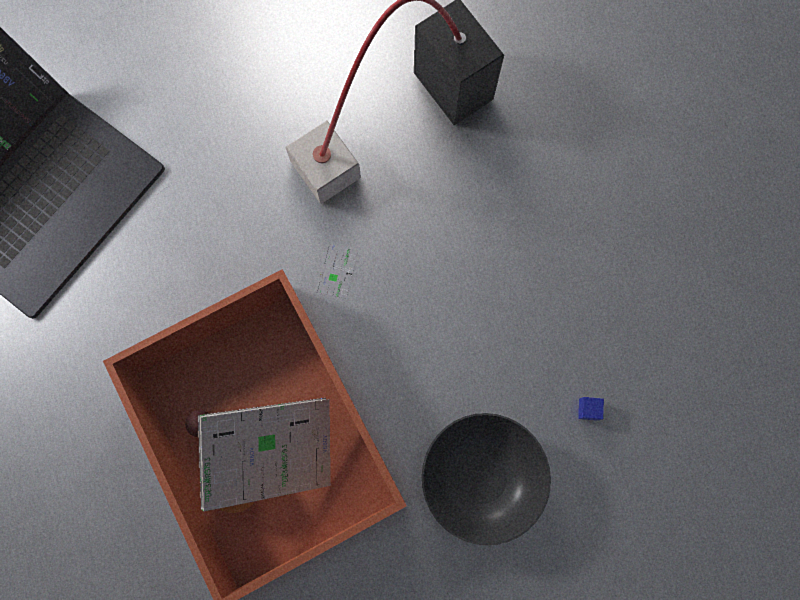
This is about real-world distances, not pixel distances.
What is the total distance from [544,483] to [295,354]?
446mm

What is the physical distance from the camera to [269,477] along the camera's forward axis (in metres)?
1.240

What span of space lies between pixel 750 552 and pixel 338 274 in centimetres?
78.9

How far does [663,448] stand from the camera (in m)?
1.325

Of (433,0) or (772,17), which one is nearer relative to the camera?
(433,0)

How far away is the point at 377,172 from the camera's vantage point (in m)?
1.426

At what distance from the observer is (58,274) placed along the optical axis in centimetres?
137.5

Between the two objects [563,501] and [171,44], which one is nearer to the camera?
[563,501]

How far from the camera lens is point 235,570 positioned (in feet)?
4.209

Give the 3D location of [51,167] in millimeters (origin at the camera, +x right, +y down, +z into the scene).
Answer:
(-596, -227, 1414)

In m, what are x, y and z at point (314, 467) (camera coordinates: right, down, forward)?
(-0.132, 0.259, 1.278)

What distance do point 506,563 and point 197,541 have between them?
18.57 inches

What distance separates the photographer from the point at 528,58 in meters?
1.472

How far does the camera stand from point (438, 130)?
1.442 metres

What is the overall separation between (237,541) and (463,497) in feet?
1.182

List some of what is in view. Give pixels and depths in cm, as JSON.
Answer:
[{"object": "book", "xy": [263, 452], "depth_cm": 123.1}, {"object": "bowl", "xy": [486, 479], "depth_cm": 131.1}]

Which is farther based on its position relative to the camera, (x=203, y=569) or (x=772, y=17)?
(x=772, y=17)

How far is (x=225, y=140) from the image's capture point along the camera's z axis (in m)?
1.439
